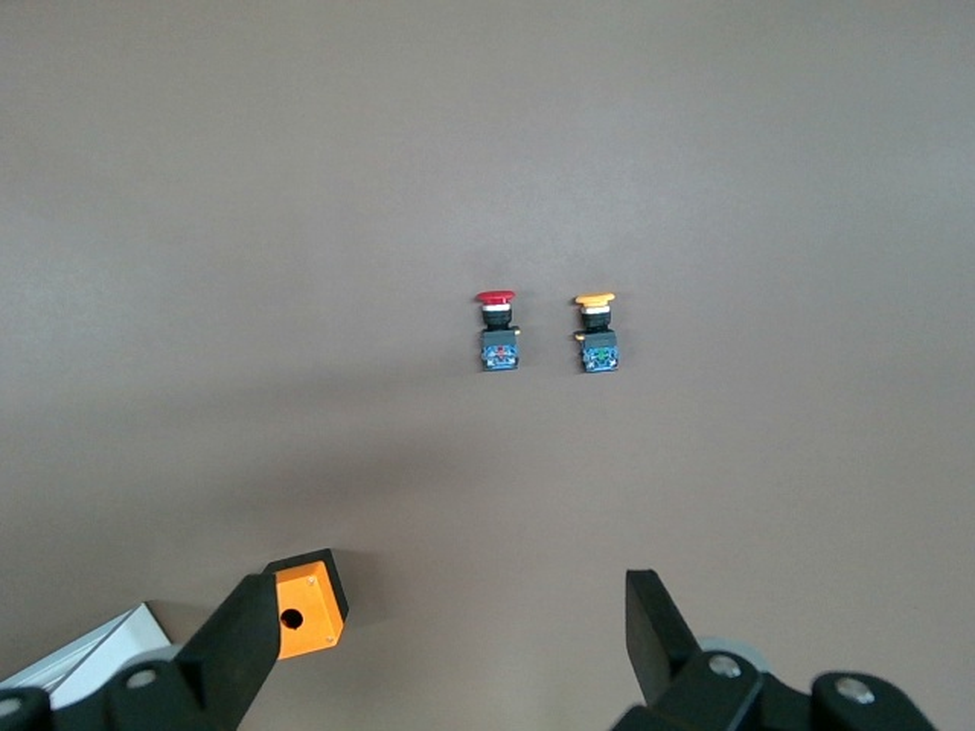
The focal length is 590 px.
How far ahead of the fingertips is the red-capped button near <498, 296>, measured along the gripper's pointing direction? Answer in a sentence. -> For the fingertips to be even with the red-capped button near <498, 296>, the arm must advance 42.4 centimetres.
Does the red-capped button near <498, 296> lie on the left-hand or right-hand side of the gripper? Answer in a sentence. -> To center on the red-capped button near <498, 296>, the arm must translate right.
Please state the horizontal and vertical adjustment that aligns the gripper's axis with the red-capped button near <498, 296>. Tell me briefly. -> The gripper should go 2.3 centimetres right and 8.1 centimetres up.
